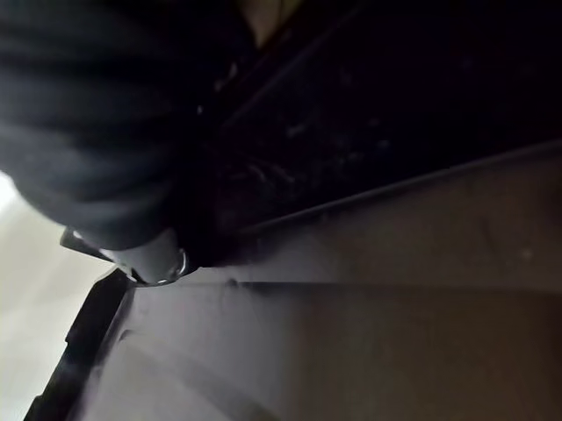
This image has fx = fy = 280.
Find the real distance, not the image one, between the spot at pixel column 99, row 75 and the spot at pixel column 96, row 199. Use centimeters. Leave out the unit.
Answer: 2.7
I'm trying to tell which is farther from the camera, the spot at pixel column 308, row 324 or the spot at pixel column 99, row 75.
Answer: spot at pixel column 308, row 324
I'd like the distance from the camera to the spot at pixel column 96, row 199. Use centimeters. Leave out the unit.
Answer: 6.0
